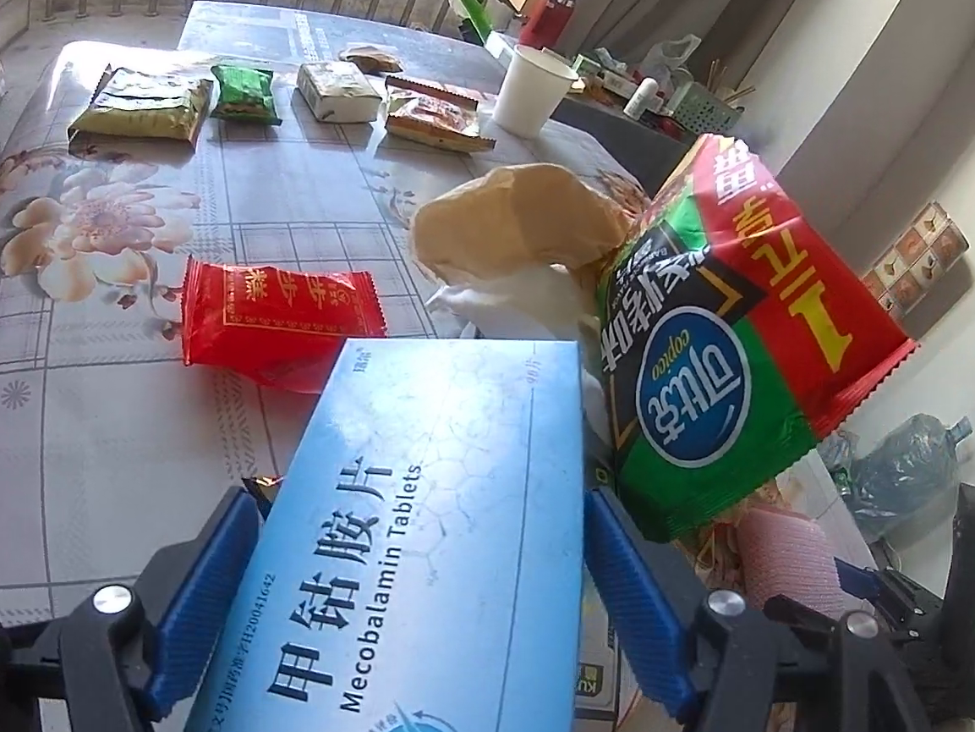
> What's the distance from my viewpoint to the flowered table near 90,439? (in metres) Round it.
It's 0.19m away.
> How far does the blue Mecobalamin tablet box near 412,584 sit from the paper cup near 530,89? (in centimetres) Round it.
I get 50cm.
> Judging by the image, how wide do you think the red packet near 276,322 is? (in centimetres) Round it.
Looks like 6cm.
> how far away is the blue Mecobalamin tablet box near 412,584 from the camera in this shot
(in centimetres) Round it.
I'd say 9cm.
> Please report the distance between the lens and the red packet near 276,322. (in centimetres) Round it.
About 22cm from the camera.
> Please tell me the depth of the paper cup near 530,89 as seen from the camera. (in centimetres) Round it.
Close to 46cm.
